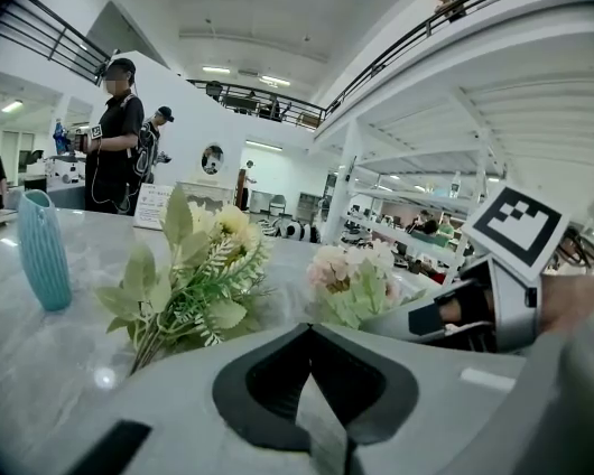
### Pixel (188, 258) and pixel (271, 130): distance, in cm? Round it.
528 centimeters

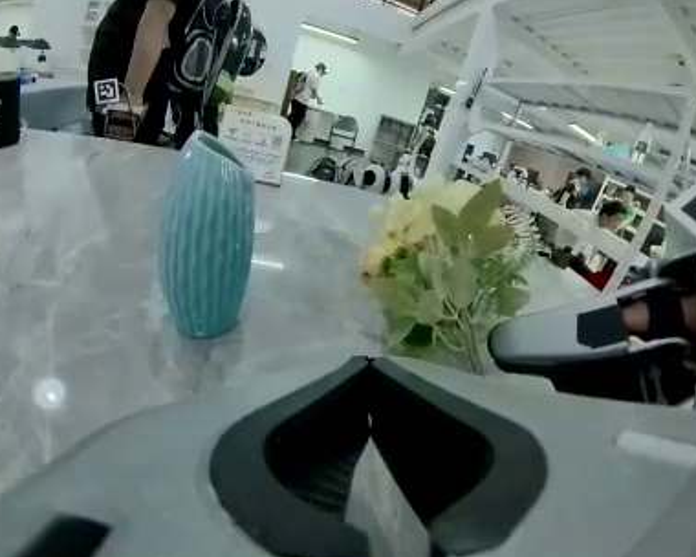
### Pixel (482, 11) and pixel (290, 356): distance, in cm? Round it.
335 centimeters

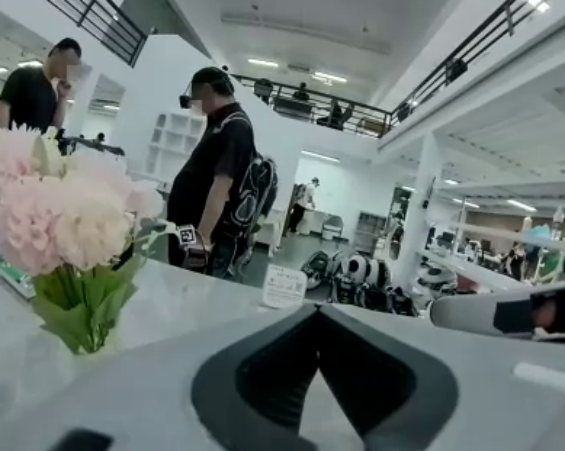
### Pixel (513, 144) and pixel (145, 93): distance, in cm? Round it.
646 centimeters

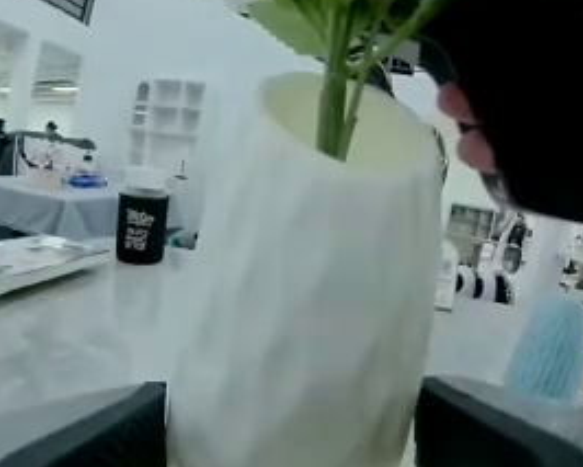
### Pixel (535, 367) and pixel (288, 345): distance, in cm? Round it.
23 centimeters

